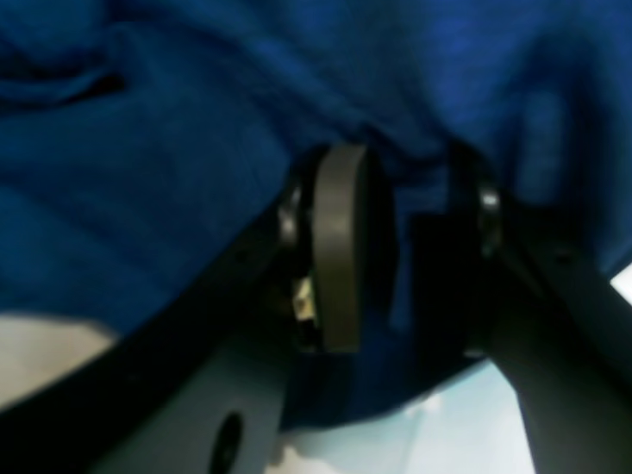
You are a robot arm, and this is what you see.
depth check: the point at [303, 464] beyond the point at [48, 369]? Write 1 for yes and 0 for no.
Answer:
0
What is the depth value of the point at [563, 142]?
Answer:
I'd say 100 mm.
In terms of distance to the camera, which is greater: the point at [104, 59] or the point at [33, 355]?
Answer:
The point at [33, 355], it's more distant.
Which one is more in the foreground, the point at [79, 89] or the point at [516, 257]?
Answer:
The point at [516, 257], by the look of it.
